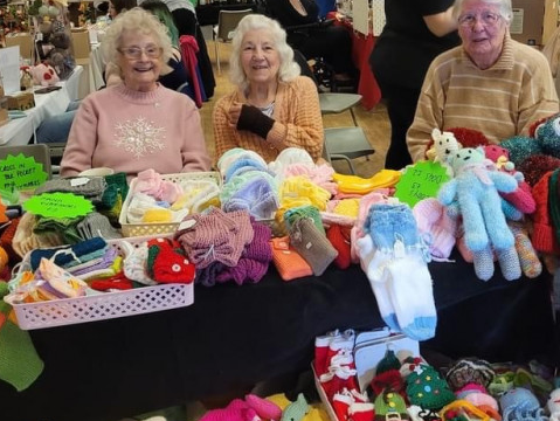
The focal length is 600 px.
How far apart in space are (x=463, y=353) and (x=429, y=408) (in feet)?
1.04

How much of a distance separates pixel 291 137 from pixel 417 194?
0.85 metres

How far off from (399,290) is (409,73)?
1.52 metres

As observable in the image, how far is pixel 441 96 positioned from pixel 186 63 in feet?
8.63

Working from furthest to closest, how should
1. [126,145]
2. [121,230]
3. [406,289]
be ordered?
[126,145]
[121,230]
[406,289]

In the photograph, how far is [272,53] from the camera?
237 cm

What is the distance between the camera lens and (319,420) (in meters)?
1.49

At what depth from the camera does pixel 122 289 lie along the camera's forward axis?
1.33 metres

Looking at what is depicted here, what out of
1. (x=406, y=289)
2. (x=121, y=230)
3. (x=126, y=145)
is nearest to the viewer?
(x=406, y=289)

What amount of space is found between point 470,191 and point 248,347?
0.66m

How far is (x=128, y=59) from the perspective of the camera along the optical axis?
2.33m

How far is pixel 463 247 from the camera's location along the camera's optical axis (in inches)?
57.5

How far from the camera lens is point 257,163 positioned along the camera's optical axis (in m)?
1.71

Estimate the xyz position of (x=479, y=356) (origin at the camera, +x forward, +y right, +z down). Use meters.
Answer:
(1.67, 0.56, 0.41)

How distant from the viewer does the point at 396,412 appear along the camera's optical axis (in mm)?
1393

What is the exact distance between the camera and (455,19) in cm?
214

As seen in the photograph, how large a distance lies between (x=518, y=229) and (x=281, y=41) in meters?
1.31

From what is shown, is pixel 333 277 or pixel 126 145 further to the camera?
pixel 126 145

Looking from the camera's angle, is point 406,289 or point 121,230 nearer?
point 406,289

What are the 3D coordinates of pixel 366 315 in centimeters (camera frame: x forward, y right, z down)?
(148, 22, 26)

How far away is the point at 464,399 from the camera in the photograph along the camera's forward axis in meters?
1.46

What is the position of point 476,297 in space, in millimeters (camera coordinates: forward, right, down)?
(1570, 521, 230)
